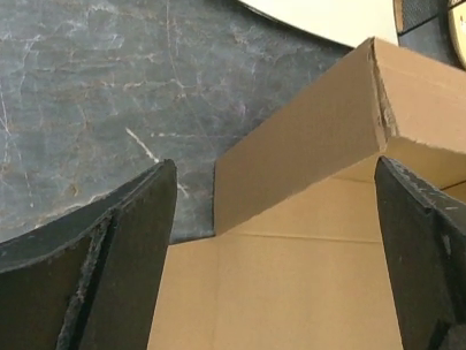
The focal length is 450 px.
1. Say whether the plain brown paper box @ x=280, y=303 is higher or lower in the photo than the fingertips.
lower
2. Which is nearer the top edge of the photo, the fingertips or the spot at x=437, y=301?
the fingertips
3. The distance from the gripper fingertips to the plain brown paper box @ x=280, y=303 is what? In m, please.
0.247
